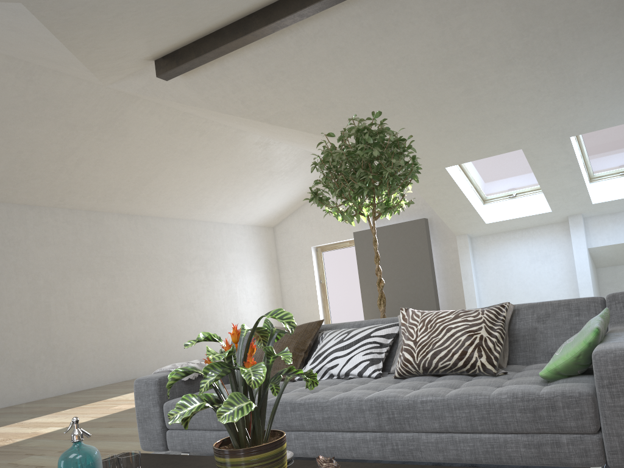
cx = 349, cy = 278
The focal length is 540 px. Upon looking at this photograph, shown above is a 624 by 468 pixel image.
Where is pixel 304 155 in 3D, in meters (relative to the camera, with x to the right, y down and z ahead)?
(-0.83, -2.32, 10.15)

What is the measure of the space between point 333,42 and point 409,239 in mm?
5582

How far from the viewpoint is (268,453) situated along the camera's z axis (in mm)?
1373

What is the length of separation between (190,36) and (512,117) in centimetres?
370

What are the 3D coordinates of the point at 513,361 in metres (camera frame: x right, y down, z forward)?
(0.79, 0.40, 2.61)

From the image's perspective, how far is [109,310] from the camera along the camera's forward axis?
28.5 feet

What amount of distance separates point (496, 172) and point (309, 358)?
19.6ft

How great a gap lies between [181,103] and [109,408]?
3.65 metres

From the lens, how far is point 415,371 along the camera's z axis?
2.52 meters

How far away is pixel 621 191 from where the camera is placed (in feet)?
26.2

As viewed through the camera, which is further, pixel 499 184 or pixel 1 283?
pixel 499 184

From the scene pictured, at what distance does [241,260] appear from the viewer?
1159 cm

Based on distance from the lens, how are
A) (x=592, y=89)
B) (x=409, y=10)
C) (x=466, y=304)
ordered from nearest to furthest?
1. (x=409, y=10)
2. (x=592, y=89)
3. (x=466, y=304)

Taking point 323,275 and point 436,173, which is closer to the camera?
point 436,173

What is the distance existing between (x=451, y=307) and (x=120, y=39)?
7647mm

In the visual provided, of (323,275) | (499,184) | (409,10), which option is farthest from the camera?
(323,275)

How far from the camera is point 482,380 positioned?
7.32 ft

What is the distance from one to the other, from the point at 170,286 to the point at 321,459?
352 inches

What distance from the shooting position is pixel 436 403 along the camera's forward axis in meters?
2.07

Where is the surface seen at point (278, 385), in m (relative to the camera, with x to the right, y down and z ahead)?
(-0.22, 0.33, 1.67)

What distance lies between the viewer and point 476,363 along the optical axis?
92.6 inches

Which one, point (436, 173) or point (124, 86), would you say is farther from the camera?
point (436, 173)

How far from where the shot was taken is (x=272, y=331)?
5.01ft
